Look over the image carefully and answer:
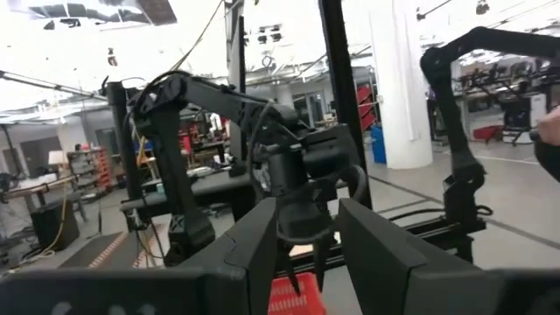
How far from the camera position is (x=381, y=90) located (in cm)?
391.9

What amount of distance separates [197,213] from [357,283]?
51.2 centimetres

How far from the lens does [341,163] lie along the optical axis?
0.38 meters

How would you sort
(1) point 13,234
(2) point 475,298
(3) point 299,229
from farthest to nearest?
(1) point 13,234, (3) point 299,229, (2) point 475,298

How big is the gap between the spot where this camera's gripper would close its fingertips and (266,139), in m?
0.30

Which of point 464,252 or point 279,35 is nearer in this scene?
point 464,252

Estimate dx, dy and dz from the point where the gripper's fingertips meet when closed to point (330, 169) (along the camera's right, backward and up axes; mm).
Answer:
(55, -279, 7)

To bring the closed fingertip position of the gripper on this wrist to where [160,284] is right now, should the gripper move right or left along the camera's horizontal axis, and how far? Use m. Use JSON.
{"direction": "left", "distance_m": 0.025}

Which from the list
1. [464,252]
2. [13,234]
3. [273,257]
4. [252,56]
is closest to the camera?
[273,257]

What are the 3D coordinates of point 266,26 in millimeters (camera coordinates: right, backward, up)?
(-256, -4523, 2148)

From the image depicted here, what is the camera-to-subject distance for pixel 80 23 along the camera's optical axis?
340.0cm

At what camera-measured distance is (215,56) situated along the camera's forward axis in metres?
4.53

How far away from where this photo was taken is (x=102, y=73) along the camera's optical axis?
449.8 centimetres

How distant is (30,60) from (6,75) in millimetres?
353

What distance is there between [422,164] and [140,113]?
4.14m

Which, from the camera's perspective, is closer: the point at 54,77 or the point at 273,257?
the point at 273,257

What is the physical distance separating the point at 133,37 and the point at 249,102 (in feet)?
16.38

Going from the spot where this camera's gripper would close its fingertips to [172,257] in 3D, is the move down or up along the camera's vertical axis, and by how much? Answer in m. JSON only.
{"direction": "down", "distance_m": 0.168}

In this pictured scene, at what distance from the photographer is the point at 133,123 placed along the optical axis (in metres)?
0.52

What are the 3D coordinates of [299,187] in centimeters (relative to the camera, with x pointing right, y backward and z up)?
(2.4, -39.8, -3.8)

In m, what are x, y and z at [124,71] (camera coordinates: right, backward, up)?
(-2.539, -4.523, 1.438)

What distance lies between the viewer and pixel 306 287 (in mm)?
466

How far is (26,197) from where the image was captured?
3.43 meters

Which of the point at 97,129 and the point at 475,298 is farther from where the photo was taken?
the point at 97,129

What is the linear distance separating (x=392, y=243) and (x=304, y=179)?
33.7cm

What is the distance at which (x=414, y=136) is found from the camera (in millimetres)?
3877

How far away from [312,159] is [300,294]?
0.746ft
